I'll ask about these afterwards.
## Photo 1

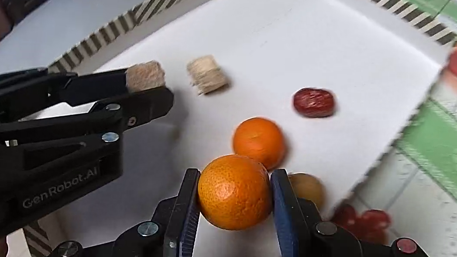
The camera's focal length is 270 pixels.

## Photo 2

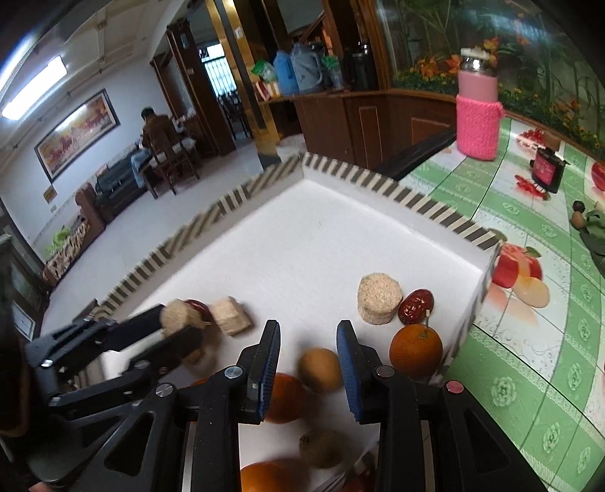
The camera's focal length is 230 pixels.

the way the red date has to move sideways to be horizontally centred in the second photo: left.
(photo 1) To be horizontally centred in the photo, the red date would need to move left.
